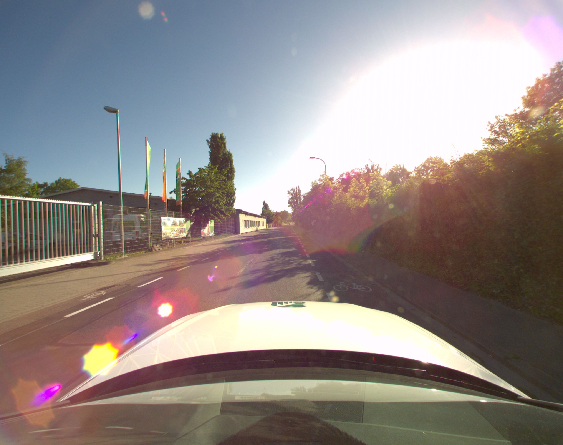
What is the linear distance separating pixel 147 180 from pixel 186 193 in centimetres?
779

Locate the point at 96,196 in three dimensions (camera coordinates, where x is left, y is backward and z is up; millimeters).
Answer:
(19450, -21691, 2511)

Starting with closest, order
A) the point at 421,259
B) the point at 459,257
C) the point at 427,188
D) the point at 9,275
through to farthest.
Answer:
the point at 459,257, the point at 427,188, the point at 421,259, the point at 9,275

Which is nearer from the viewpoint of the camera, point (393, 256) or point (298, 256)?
point (393, 256)

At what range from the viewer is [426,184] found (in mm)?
6346

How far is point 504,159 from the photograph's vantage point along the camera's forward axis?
4209 millimetres

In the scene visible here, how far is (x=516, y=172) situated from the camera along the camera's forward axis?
12.7ft

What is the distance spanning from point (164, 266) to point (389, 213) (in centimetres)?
948

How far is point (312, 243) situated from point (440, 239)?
992 centimetres

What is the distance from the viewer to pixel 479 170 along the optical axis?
477cm

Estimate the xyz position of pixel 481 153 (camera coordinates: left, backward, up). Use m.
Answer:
(-4.23, -4.54, 1.44)

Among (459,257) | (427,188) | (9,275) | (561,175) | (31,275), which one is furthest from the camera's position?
(9,275)

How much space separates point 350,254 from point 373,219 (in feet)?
6.97

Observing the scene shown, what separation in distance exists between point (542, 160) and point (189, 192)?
69.8 feet

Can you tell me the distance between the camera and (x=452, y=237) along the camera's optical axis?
17.4ft

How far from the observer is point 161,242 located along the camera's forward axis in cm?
1361

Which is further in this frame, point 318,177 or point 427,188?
point 318,177

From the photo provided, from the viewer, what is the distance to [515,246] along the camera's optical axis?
388 cm

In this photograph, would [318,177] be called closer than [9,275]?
No

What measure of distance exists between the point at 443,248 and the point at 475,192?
63.9 inches

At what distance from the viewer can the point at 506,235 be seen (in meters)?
4.05

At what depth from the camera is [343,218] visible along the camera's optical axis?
1559 centimetres

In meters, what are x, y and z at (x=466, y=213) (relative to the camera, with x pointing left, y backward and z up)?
(-4.27, -4.97, 0.18)
